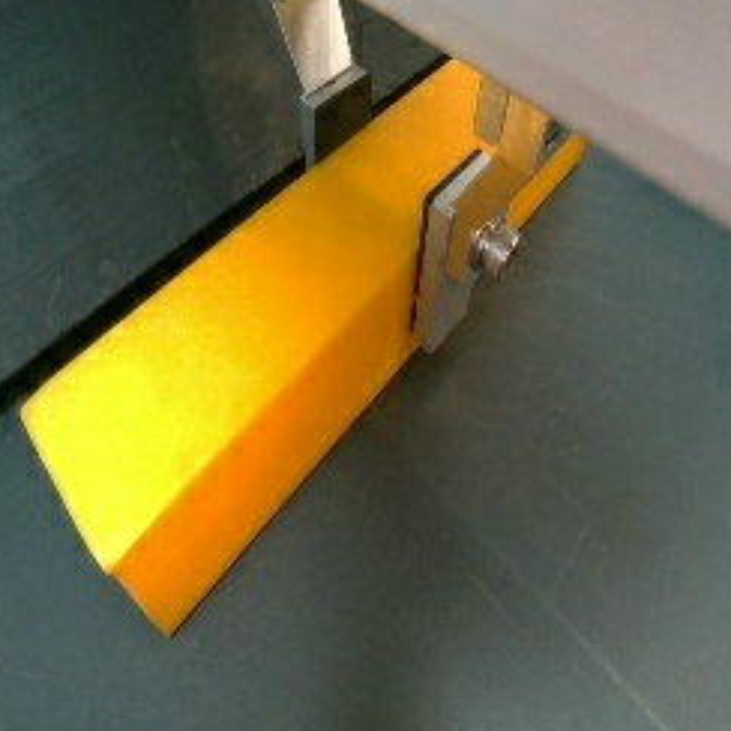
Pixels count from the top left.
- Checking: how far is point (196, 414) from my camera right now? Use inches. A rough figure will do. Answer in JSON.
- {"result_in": 4}
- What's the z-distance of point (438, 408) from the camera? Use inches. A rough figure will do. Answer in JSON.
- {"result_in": 6}
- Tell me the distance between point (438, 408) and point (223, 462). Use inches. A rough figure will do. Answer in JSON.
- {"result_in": 3}
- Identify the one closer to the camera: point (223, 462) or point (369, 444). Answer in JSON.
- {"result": "point (223, 462)"}
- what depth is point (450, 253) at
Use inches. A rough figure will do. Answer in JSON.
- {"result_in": 4}
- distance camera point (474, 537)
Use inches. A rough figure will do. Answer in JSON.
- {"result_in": 5}
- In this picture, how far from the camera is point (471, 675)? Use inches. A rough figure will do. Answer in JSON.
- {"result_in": 4}
